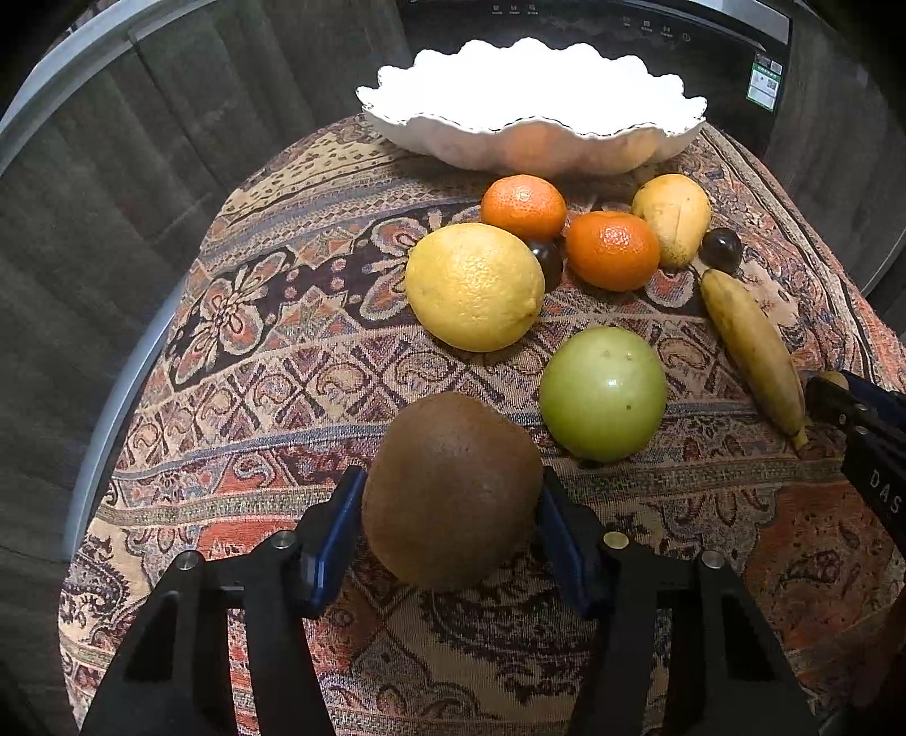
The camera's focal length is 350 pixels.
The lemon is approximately 5.6 centimeters in width.
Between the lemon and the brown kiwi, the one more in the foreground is the brown kiwi.
